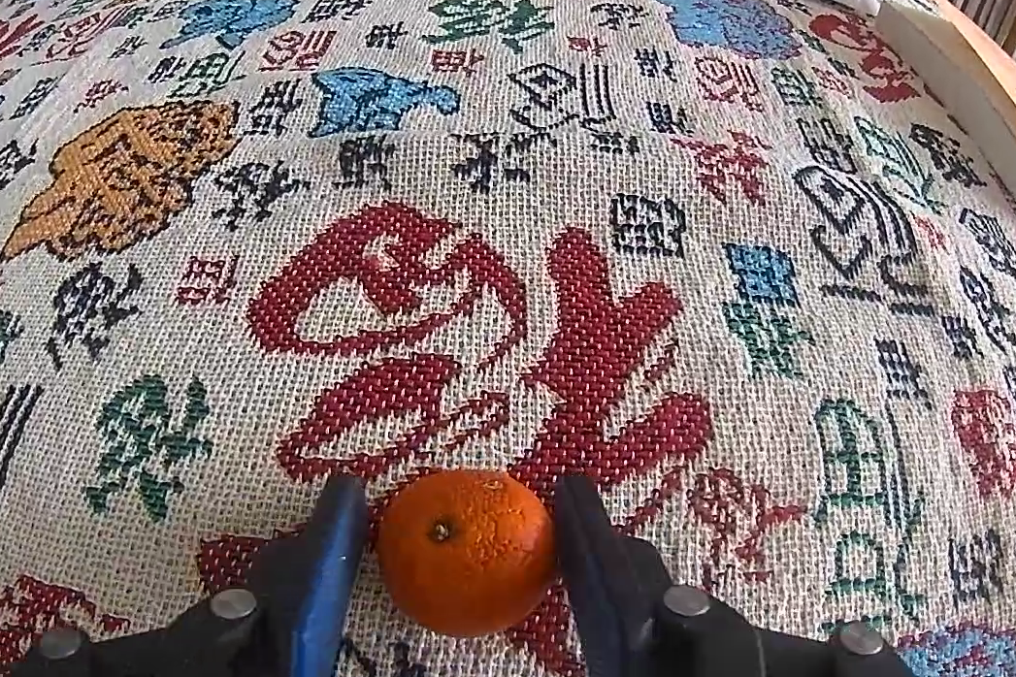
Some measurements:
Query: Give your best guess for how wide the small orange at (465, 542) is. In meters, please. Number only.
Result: 0.033
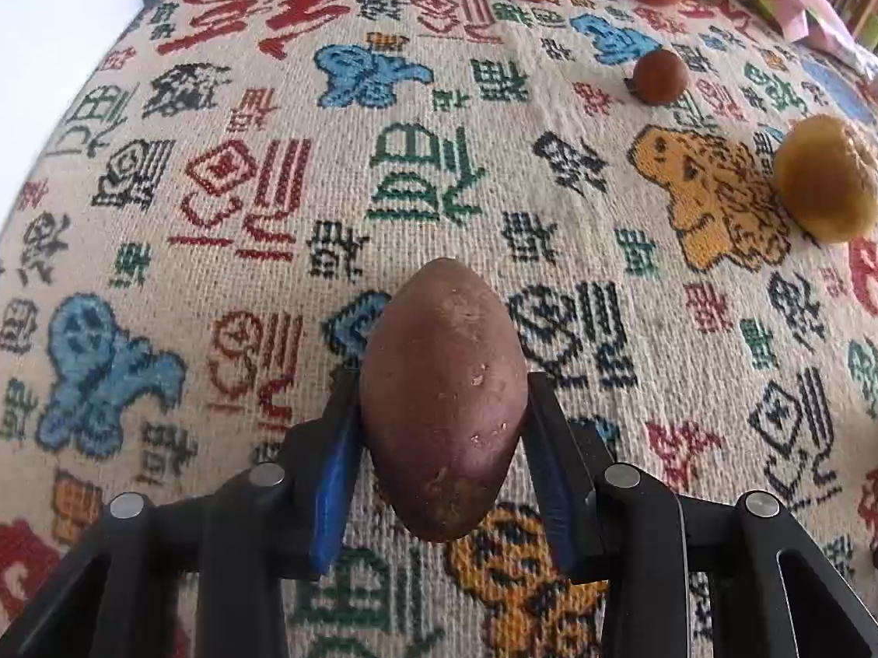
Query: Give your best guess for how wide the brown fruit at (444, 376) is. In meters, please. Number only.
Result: 0.036
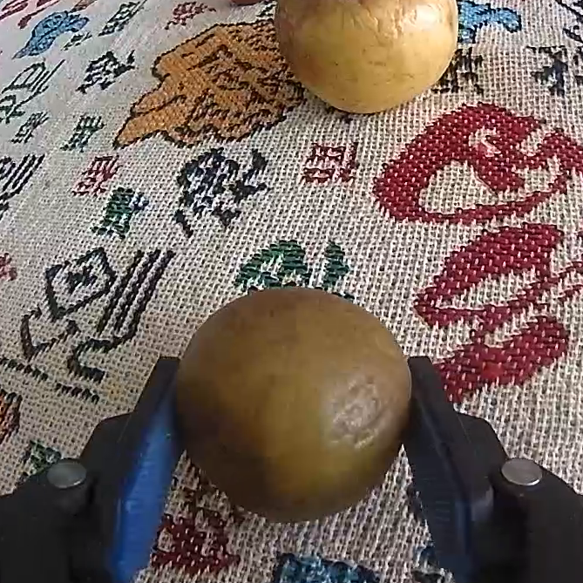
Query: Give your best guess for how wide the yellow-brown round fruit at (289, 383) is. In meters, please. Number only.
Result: 0.047
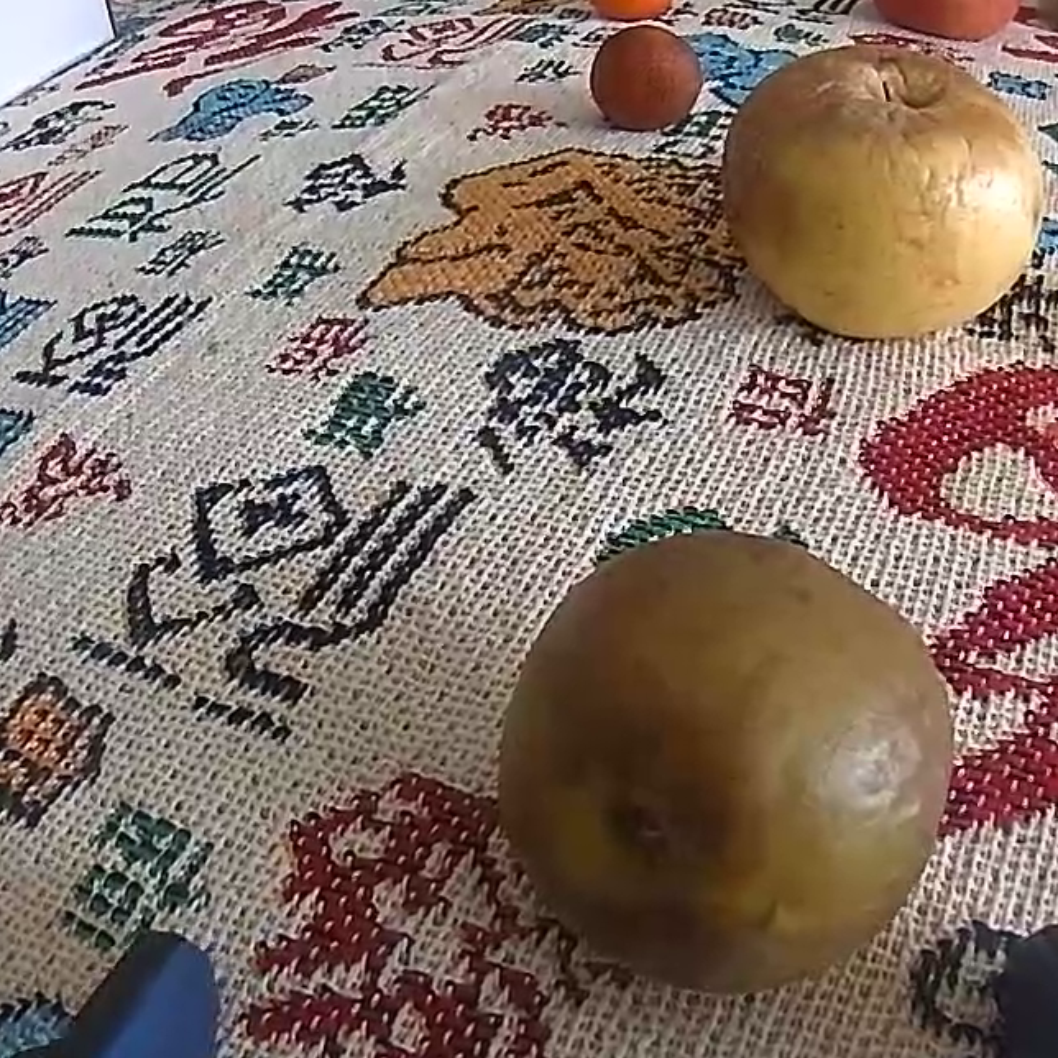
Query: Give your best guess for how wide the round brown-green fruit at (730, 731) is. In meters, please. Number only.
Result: 0.045
